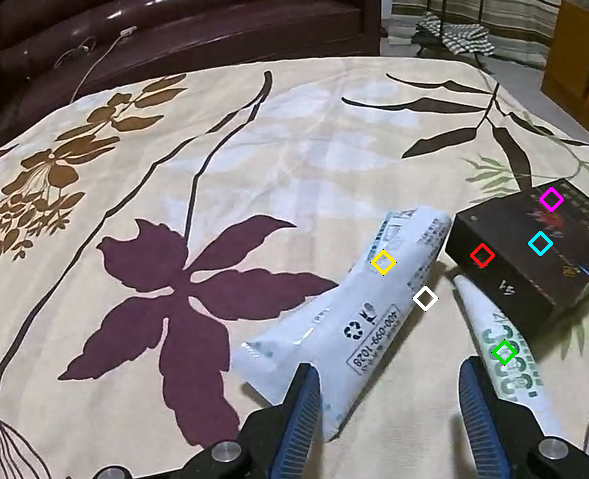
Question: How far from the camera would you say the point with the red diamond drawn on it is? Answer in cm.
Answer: 14.5 cm

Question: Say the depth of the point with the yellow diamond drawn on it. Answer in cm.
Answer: 14.8 cm

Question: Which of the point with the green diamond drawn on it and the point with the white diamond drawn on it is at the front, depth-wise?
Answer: the point with the green diamond drawn on it

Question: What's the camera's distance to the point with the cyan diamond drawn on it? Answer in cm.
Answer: 13.9 cm

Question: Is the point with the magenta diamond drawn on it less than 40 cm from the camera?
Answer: yes

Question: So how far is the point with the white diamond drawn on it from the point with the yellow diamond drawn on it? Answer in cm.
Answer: 3.2 cm

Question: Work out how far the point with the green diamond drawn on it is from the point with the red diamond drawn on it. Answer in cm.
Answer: 3.9 cm

